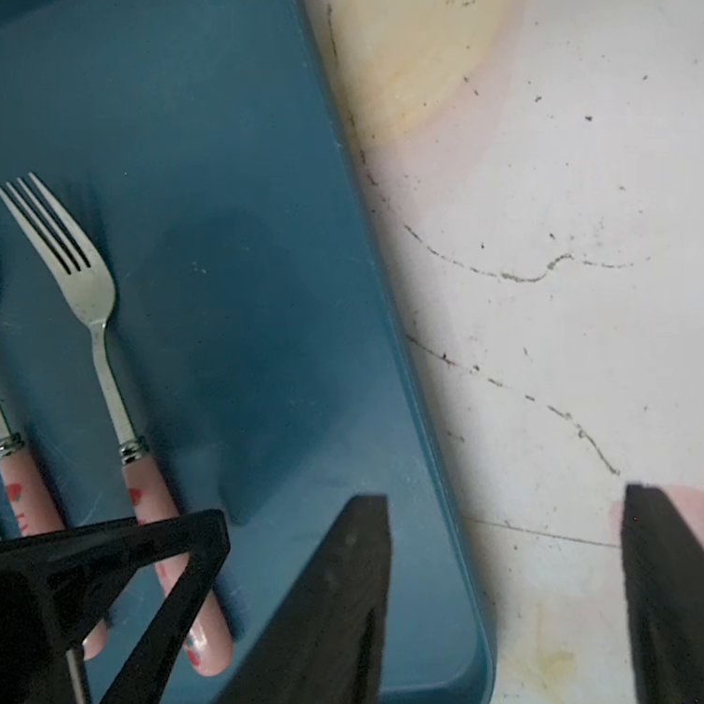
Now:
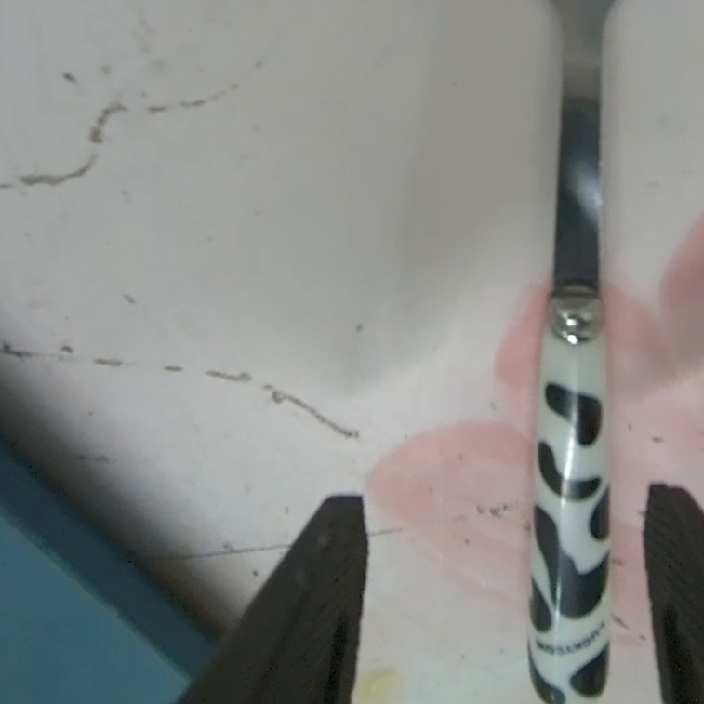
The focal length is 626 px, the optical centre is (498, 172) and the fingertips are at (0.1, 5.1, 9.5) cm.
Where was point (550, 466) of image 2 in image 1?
out of view
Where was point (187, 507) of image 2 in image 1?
[495, 486]
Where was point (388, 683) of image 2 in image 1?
[565, 665]
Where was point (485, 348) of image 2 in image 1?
out of view
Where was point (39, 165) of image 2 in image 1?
[514, 270]
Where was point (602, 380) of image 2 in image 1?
out of view
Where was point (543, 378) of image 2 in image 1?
out of view
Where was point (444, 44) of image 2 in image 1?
out of view
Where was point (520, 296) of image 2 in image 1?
out of view
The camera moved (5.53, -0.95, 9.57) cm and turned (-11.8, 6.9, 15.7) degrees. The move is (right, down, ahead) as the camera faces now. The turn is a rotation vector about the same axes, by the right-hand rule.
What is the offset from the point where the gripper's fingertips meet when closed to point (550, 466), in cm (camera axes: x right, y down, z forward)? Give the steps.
Match in image 1: out of view, so can't triangulate
Depth ≈ 10.2 cm
Right of the camera ≈ 0.8 cm
Down from the camera ≈ 4.5 cm
From the fingertips = (right, down, depth) - fingertips = (0.8, 4.5, 10.2) - (0.1, 5.1, 9.5) = (0.7, -0.6, 0.7) cm
Between the fingers? maybe
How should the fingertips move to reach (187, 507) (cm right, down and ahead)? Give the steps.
Match in image 1: (495, 486)
Lens distortion: small
Without the rotation = (495, 486) rotated by (11.8, -6.9, -15.7) degrees = (485, 339)
Disparity in x = 485 - 187 = 298 px
Pixels from centre = 485 - 498 = -13 px
Depth = (focal length * move right - pixels from centre * move ahead) / disparity = (626 * 5.53 - (-13) * 9.57) / 298 = (3461.78 - (-124.41)) / 298 = 3586.19 / 298 = 12.0 cm
Right of the camera ≈ -6.0 cm
Down from the camera ≈ 6.0 cm
From the fingertips = (right, down, depth) - fingertips = (-6.0, 6.0, 12.0) - (0.1, 5.1, 9.5) = (-6.1, 0.9, 2.5) cm
Between the fingers? no
